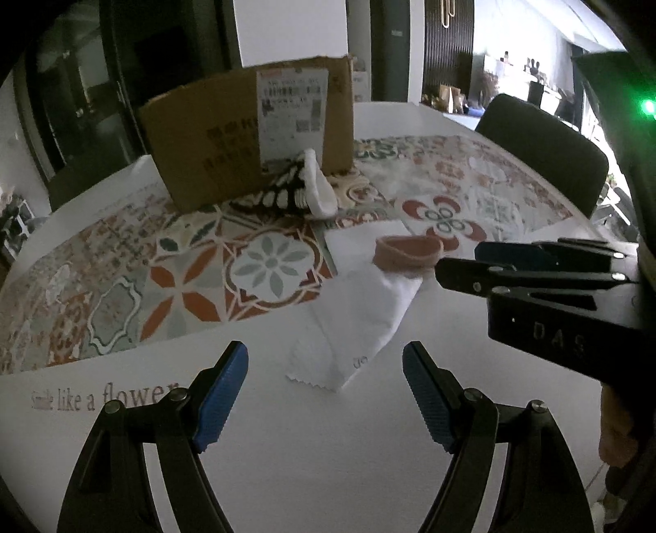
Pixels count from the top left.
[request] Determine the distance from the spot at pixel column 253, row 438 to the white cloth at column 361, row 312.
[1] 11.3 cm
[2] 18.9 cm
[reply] 1
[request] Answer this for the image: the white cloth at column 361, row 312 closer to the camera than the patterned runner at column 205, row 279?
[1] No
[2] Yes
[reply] 2
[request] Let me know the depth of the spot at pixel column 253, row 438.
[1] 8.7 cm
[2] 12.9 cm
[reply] 2
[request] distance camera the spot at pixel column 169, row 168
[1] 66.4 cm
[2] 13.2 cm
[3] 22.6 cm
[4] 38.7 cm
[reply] 3
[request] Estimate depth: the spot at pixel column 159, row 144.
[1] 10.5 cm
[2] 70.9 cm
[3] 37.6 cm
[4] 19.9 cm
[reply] 4
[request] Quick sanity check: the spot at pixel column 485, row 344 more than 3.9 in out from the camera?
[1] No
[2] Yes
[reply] 2
